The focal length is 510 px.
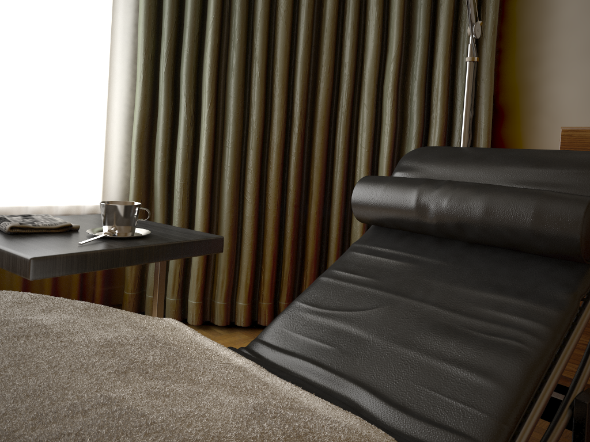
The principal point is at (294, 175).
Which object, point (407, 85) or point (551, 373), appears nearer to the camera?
point (551, 373)

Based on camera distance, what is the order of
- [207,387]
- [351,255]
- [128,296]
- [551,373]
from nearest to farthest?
[207,387] → [551,373] → [351,255] → [128,296]

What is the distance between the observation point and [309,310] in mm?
1148

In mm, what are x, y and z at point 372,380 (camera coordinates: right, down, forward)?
(140, 371, 918)

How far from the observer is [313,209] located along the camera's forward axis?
219cm

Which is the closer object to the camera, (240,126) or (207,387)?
(207,387)

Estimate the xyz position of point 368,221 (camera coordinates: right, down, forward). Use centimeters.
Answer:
(19, 12, 133)

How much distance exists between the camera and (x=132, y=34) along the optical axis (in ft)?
7.26

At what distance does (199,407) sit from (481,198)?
793 mm

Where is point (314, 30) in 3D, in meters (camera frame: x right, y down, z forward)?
(0.09, -0.63, 2.21)

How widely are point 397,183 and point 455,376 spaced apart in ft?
1.66

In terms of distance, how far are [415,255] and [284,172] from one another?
1.09m

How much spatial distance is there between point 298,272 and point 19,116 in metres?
1.29

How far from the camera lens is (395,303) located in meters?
1.08

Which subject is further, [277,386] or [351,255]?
[351,255]

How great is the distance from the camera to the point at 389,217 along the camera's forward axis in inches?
49.3

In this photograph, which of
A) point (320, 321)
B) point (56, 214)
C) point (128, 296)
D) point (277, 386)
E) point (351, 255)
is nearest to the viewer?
point (277, 386)

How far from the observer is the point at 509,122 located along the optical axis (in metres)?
2.25

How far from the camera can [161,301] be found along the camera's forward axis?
1.52 meters

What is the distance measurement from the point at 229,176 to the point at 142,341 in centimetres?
144

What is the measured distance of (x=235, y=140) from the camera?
2.10 metres

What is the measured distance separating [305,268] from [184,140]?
0.75m

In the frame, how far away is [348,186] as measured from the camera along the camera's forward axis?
7.38ft
